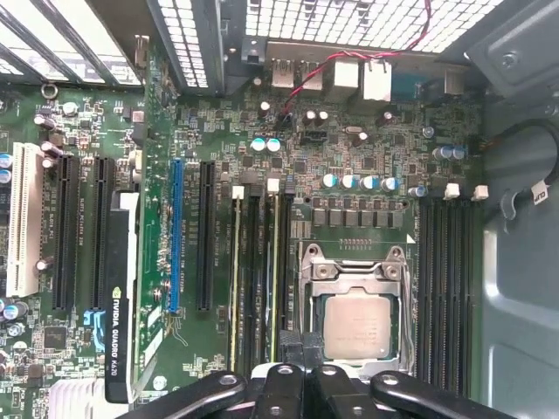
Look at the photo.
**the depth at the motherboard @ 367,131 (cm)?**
22.8 centimetres from the camera.

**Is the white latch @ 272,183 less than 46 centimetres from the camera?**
Yes

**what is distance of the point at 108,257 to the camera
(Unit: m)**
Roughly 0.142 metres.

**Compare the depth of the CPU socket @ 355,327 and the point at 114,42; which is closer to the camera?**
Going with the point at 114,42.

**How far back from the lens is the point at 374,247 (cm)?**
Around 22.7 centimetres.

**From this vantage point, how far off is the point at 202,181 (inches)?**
Maybe 8.2 inches.

